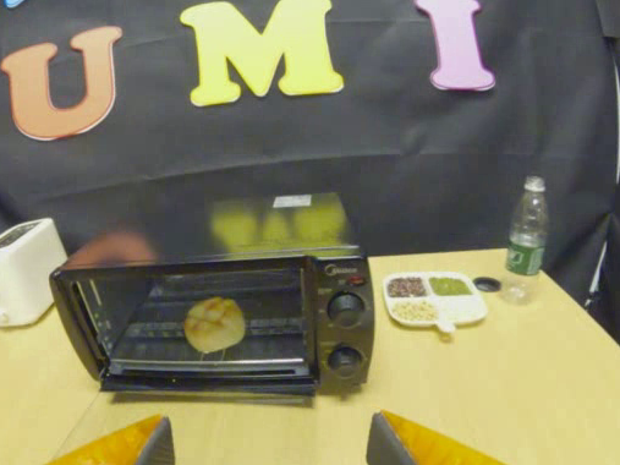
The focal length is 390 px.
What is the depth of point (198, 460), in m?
0.360
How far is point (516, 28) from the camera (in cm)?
61.8
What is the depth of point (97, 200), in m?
0.858
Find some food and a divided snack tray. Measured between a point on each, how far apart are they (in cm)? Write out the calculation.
Food: at (217, 324), depth ~ 46.5 cm
Divided snack tray: at (417, 306), depth ~ 55.5 cm
Difference in the image plane ~ 28.8 cm
Depth difference = 55.5 - 46.5 = 9.0 cm
Straight-line distance = sqrt(difference in the image plane**2 + depth difference**2) = sqrt(28.8**2 + 9.0**2) = 30.2 cm
